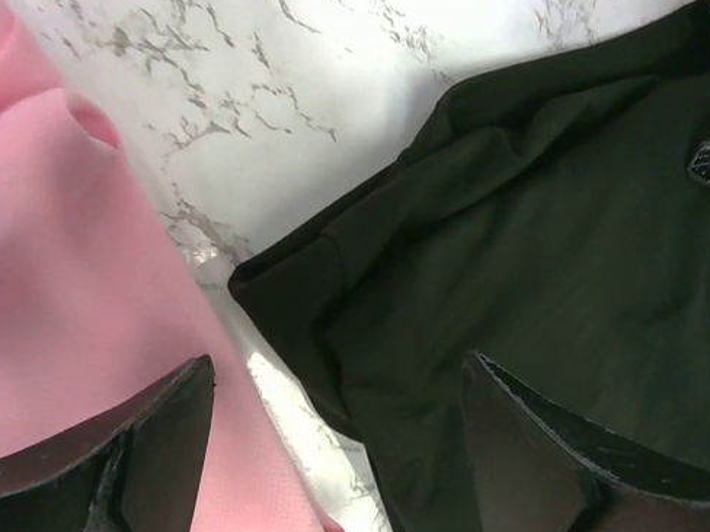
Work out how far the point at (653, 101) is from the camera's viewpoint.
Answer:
22 cm or so.
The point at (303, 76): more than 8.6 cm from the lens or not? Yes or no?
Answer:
Yes.
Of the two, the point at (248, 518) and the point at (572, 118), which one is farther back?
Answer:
The point at (572, 118) is farther.
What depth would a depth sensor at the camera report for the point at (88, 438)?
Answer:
About 9 cm from the camera.
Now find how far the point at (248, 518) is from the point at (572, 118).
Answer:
That's roughly 17 cm.
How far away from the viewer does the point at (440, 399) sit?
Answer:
Depth: 20 cm.
